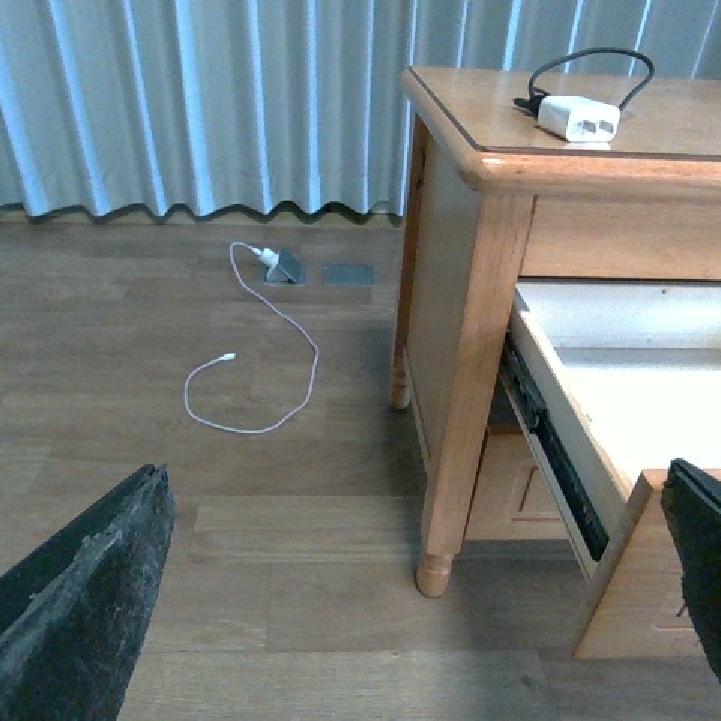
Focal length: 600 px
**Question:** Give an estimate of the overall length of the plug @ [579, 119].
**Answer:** approximately 5.6 centimetres

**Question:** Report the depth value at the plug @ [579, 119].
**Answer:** approximately 40.6 centimetres

